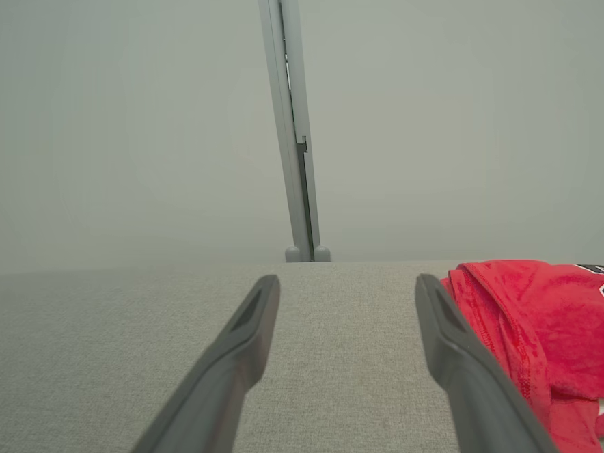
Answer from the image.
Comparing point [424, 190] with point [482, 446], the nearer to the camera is point [482, 446].
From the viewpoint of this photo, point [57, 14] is 754 mm away.
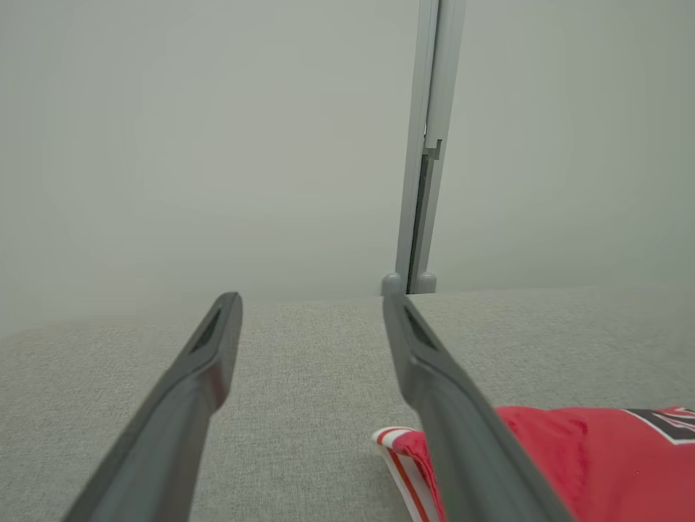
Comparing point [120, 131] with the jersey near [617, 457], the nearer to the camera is the jersey near [617, 457].
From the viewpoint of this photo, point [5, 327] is 685 mm away.
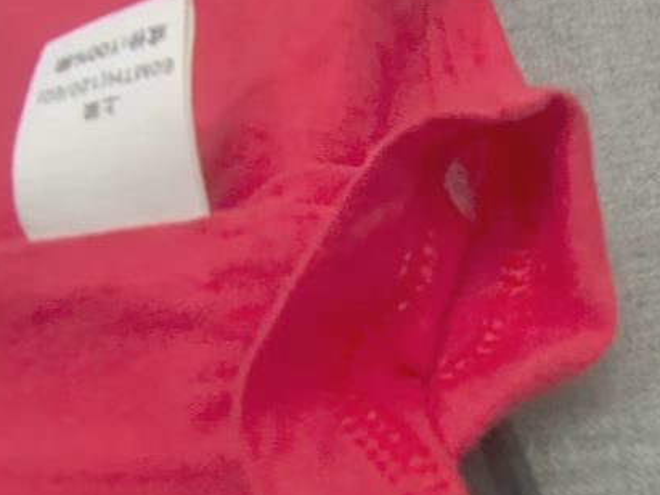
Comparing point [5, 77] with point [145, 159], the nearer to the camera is point [145, 159].
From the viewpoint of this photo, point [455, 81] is 143 mm away.
